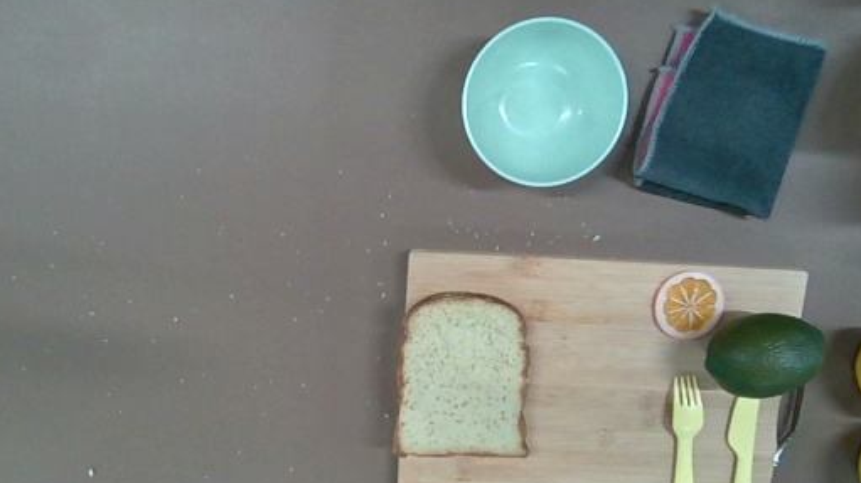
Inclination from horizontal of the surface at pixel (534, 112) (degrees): 5°
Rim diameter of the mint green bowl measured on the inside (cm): 10.7 cm
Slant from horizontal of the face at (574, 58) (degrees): 54°
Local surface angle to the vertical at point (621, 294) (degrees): 90°
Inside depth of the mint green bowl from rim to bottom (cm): 4.2 cm
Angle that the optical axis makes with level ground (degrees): 82°
